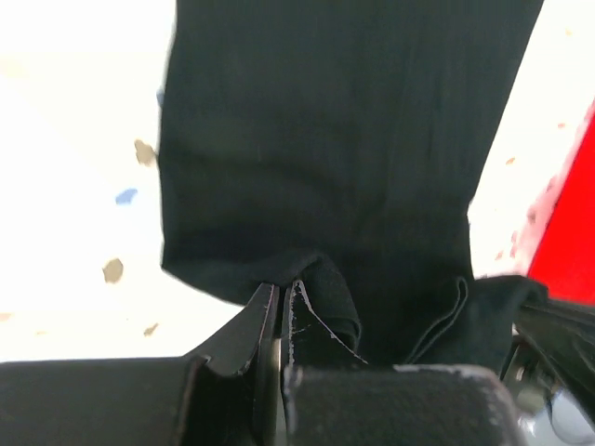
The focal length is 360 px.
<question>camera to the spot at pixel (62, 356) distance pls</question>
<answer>The depth of the spot at pixel (62, 356) is 21.3 cm.</answer>
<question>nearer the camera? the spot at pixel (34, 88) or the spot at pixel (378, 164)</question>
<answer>The nearer to the camera, of the spot at pixel (34, 88) and the spot at pixel (378, 164), is the spot at pixel (34, 88).</answer>
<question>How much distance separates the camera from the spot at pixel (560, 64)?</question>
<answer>The spot at pixel (560, 64) has a depth from the camera of 27.3 cm.</answer>
